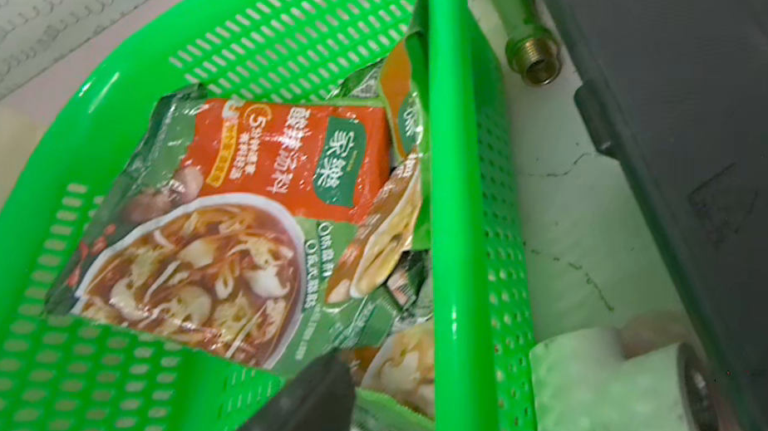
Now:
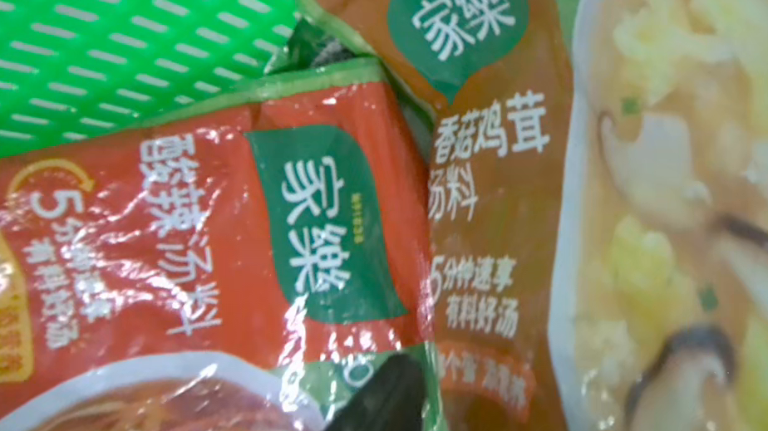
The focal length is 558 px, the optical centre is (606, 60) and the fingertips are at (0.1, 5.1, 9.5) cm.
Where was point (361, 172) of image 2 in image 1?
[361, 142]
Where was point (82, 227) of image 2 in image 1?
[260, 133]
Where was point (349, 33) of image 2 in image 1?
[379, 89]
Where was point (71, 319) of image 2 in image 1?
[240, 169]
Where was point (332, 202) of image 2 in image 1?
[345, 150]
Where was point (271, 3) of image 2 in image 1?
[338, 69]
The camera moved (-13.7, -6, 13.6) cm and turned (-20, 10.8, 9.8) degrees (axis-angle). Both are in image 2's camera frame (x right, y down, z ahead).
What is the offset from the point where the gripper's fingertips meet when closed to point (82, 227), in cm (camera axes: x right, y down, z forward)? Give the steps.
Same point in image 1: (260, 133)
Lens distortion: small
Corrected for the turn = (260, 133) rotated by (20, -10.8, -9.8) degrees = (98, 10)
Disparity in y = 10 − 227 = -217 px
Pixels from centre = 10 − 60 = -50 px
Depth = (focal length × move down − pixels from centre × move ahead) ÷ disparity = (558 × (-6) − (-50) × 13.6) ÷ (-217) = (-3348 − (-680)) ÷ (-217) = -2668 ÷ (-217) = 12.3 cm
Right of the camera ≈ -11.6 cm
Down from the camera ≈ 3.4 cm
From the fingertips = (right, down, depth) − fingertips = (-11.6, 3.4, 12.3) − (0.1, 5.1, 9.5) = (-11.7, -1.7, 2.8) cm
Between the fingers? no
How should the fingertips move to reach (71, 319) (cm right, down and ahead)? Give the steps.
Same point in image 1: (240, 169)
Lens distortion: small
Corrected for the turn = (240, 169) rotated by (20, -10.8, -9.8) degrees = (92, 53)
Disparity in y = 53 − 319 = -266 px
Pixels from centre = 53 − 60 = -7 px
Depth = (focal length × move down − pixels from centre × move ahead) ÷ disparity = (558 × (-6) − (-7) × 13.6) ÷ (-266) = (-3348 − (-95.2)) ÷ (-266) = -3252.8 ÷ (-266) = 12.2 cm
Right of the camera ≈ -11.7 cm
Down from the camera ≈ 5.3 cm
From the fingertips = (right, down, depth) − fingertips = (-11.7, 5.3, 12.2) − (0.1, 5.1, 9.5) = (-11.8, 0.2, 2.7) cm
Between the fingers? no
